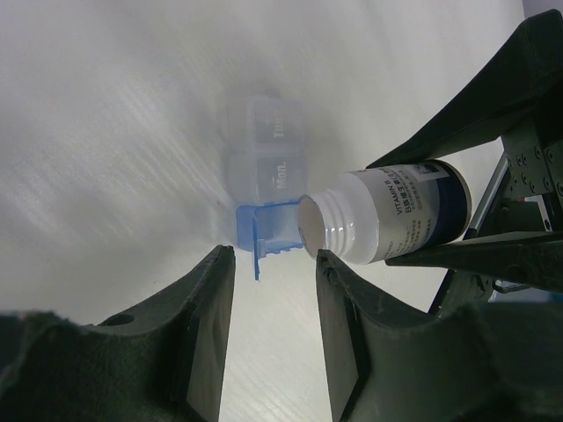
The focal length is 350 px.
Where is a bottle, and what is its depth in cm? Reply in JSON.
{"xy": [383, 213], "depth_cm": 16.4}
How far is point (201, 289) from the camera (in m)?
0.095
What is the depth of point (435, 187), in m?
0.176
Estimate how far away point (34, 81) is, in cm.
13.6
